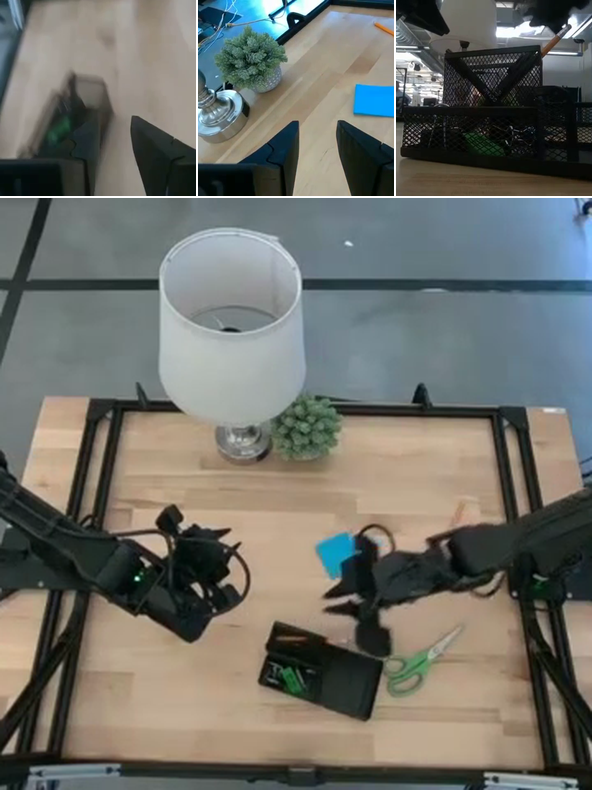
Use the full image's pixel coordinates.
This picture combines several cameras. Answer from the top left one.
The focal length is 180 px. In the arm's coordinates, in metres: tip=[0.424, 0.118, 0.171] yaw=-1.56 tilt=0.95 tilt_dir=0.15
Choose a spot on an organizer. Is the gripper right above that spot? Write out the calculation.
Organizer: at (66, 117)
Spot straight below the gripper: (129, 175)
Offset right in the picture ≈ -0.098 m
Offset up in the picture ≈ 0.092 m
Picture right, in the arm's axes = (cos(yaw), sin(yaw)) = (cos(-1.56), sin(-1.56)) = (0.011, -1.000)
Picture up, in the arm's axes = (-sin(yaw), cos(yaw)) = (1.000, 0.011)
Move = offset right × picture right + offset up × picture up = -0.098 × (0.011, -1.000) + 0.092 × (1.000, 0.011) = (0.091, 0.099) m
Goal = tip + move = (0.424, 0.118) + (0.091, 0.099) = (0.515, 0.217) m
Length of the move = √(0.091² + 0.099²) = 0.134 m
Lined up (within 0.02 m)? 0.134 ≥ 0.02, so no
